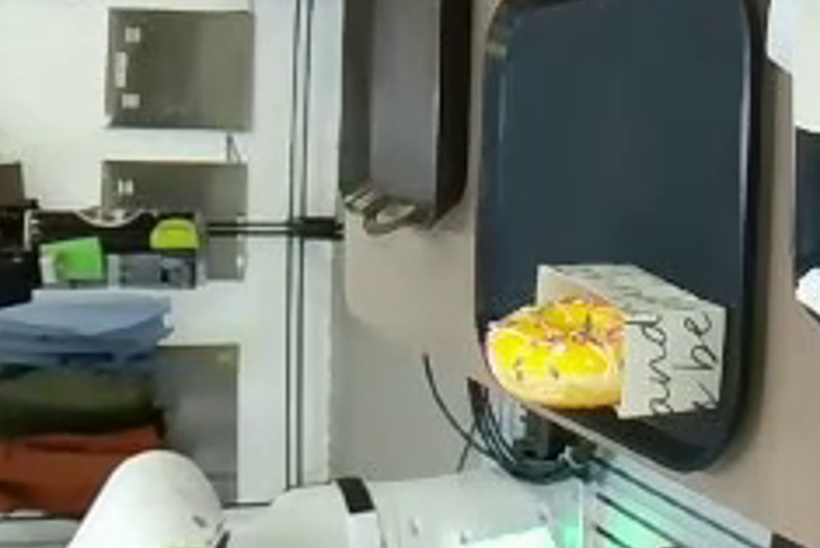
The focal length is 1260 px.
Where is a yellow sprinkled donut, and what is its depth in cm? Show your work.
Location: (556, 354)
Endpoints: (554, 305), (554, 406)
Apparent size = 406 − 305 = 101 px
Actual size ≈ 5.3 cm
Distance = focal length × actual size ÷ apparent size = 1260 × 5.3 ÷ 101 = 66.1 cm
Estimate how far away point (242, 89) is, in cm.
435.8
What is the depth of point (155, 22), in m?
4.238
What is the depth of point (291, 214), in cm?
443.7
